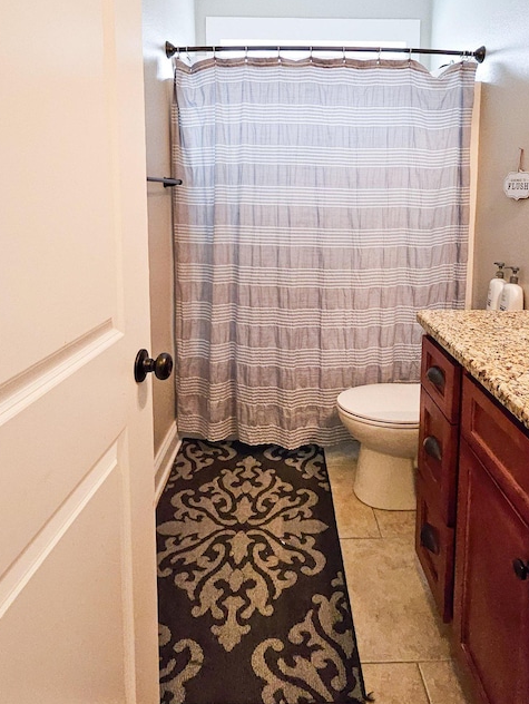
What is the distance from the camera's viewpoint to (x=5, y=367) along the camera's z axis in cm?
61

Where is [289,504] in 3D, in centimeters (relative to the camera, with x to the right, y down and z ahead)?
(10, 60, 234)

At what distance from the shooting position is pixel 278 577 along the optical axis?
1889mm

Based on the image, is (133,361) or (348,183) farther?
(348,183)

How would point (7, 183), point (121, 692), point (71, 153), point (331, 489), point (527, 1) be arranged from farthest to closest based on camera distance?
point (331, 489) > point (527, 1) > point (121, 692) > point (71, 153) > point (7, 183)

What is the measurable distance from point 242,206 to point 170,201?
323mm

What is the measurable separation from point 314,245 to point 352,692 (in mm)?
1743

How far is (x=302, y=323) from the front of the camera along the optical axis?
8.74 ft

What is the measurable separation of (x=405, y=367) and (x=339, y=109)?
3.89 feet

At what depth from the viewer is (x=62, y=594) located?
772mm

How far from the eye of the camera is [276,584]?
73.1 inches

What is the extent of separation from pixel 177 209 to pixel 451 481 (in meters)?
1.75

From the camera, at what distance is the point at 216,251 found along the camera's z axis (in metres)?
2.61

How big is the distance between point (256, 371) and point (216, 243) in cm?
61

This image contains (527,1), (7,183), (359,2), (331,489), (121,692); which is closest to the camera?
(7,183)

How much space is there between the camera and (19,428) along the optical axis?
2.12 ft

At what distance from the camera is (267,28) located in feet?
10.8

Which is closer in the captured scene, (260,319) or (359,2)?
(260,319)

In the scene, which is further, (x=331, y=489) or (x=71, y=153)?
(x=331, y=489)

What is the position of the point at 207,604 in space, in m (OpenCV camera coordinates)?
(-0.17, 0.75, 1.77)

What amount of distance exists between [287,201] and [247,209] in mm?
181

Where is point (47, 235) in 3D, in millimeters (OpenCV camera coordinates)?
(-254, -136, 691)

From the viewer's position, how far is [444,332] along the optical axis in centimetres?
141
